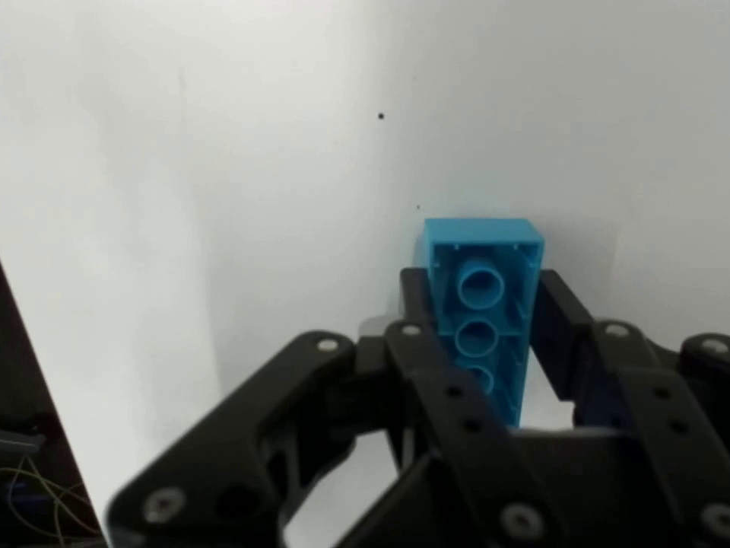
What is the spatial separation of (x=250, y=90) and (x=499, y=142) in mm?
81

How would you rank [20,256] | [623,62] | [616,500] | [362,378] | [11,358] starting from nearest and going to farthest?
1. [616,500]
2. [362,378]
3. [623,62]
4. [20,256]
5. [11,358]

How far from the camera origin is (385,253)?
0.19m

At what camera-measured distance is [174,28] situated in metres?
0.17

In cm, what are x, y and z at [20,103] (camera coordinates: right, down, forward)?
(-11.1, -5.5, 18.3)

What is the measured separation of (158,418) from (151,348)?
3.1cm

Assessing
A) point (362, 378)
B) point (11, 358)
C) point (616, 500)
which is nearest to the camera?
point (616, 500)

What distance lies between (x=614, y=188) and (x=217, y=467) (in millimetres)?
152

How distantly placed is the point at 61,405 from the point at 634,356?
0.21 meters

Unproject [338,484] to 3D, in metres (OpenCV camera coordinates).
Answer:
(-0.011, 0.088, 0.233)

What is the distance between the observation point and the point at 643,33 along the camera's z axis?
0.539 ft

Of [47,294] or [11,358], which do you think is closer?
[47,294]

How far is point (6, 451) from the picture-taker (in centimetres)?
113.4

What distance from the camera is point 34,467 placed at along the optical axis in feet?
3.77

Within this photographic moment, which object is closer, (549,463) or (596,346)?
(549,463)

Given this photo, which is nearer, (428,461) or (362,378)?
(428,461)

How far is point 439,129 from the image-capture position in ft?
0.58

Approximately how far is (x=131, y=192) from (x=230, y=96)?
4.8cm

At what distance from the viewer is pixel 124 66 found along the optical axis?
17.7 cm

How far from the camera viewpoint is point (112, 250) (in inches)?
7.86

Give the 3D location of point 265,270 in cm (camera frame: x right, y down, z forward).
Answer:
(-3.5, -0.1, 19.8)

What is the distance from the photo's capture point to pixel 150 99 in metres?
0.18

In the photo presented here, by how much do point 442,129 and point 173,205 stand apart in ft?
0.31
